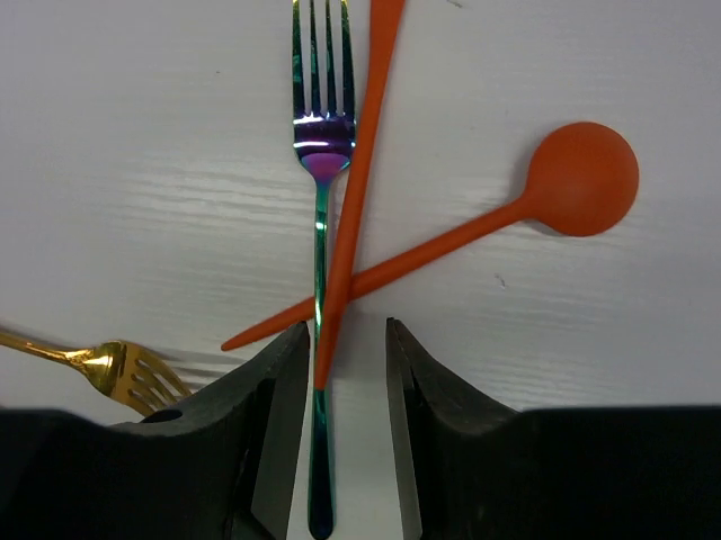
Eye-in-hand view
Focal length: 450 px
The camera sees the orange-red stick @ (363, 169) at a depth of 168 mm.
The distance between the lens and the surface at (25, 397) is 194 mm.
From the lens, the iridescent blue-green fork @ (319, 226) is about 173 mm away.
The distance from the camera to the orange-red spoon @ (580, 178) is 158 mm.
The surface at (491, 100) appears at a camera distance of 168 mm.
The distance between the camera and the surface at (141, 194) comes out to 181 mm.
